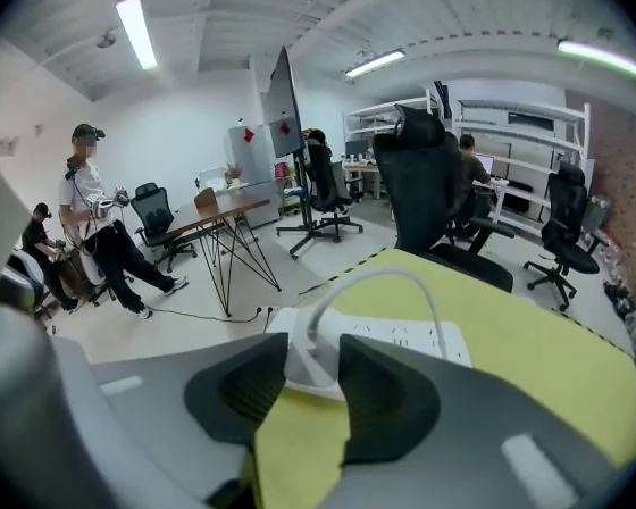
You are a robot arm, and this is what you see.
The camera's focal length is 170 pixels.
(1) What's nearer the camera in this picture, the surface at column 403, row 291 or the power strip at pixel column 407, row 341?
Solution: power strip at pixel column 407, row 341
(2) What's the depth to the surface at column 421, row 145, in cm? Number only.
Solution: 59.0
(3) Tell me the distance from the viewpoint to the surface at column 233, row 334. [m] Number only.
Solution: 1.019
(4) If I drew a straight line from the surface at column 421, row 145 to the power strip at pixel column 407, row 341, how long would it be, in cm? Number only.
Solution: 78.4
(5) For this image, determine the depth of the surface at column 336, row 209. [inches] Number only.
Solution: 83.1
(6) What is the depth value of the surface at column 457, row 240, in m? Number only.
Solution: 1.626
